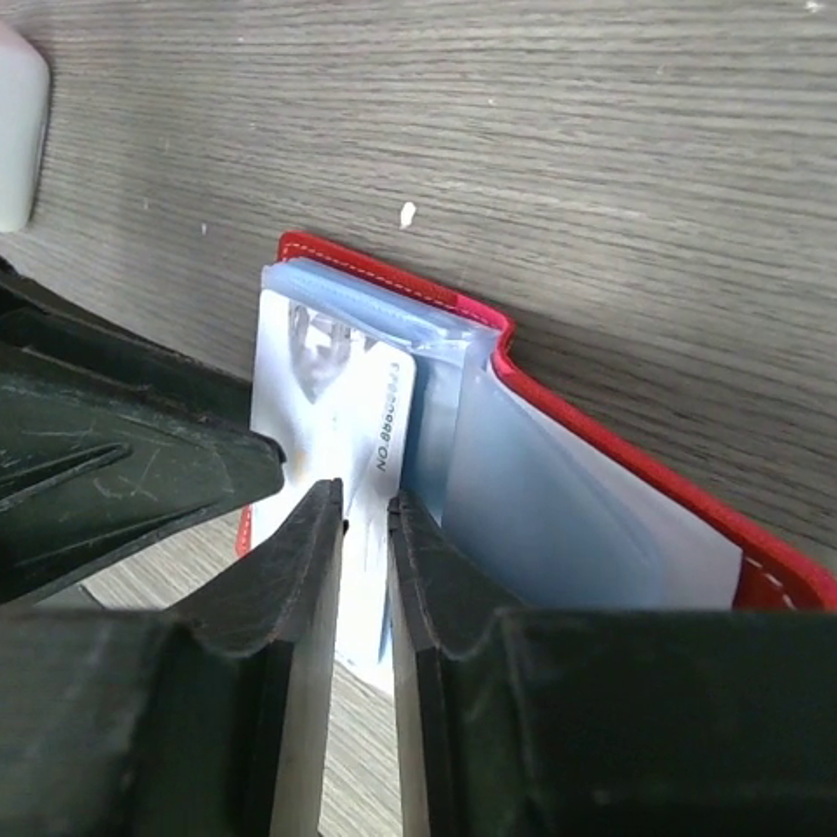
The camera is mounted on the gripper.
Input: To get to the red cover at (780, 579) in this view, which way must the white credit card at (333, 387) slide, left or right?
Output: Right.
Input: When the white credit card at (333, 387) is the comparison point, does the red cover at (780, 579) sit farther from the camera or closer to it?
Output: Closer.
Input: To put the white credit card at (333, 387) at the red cover at (780, 579), which way in the frame must it move? Answer with up or down.
Output: Down.
